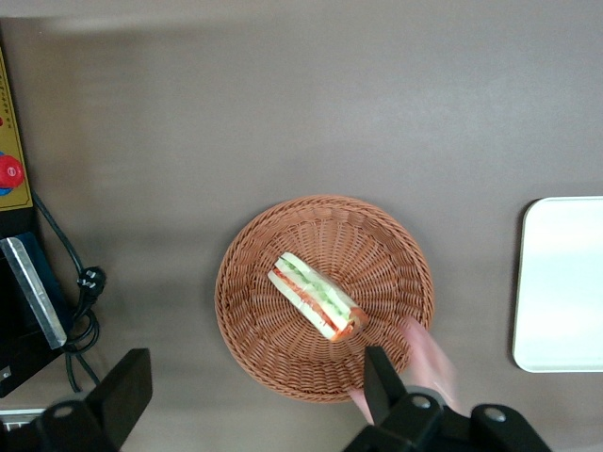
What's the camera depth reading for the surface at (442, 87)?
Close to 48.8 cm.
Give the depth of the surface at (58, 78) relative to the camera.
Estimated at 50.2 cm.
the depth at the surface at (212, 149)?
Its depth is about 51.2 cm.
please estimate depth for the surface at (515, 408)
About 56.9 cm from the camera.
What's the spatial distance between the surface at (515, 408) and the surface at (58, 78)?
Roughly 83.2 cm.
